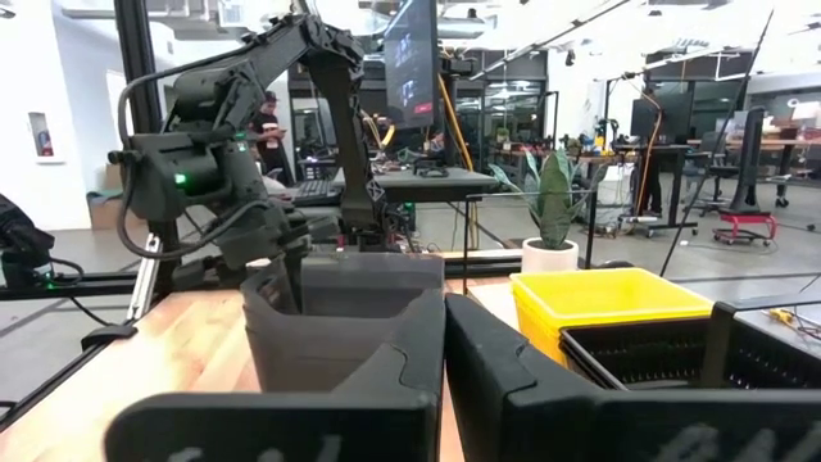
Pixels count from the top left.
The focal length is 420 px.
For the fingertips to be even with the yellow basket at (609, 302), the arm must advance 314 millimetres.
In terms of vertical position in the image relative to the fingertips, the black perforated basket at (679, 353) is further down.
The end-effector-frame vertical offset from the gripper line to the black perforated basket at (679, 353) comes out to 169 millimetres down.
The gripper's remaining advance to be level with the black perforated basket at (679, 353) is 204 millimetres.
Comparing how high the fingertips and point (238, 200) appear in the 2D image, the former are lower.
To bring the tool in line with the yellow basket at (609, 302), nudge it right.
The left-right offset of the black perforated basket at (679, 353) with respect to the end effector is 225 millimetres to the right.
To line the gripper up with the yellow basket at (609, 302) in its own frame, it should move 216 millimetres to the right and 182 millimetres down.
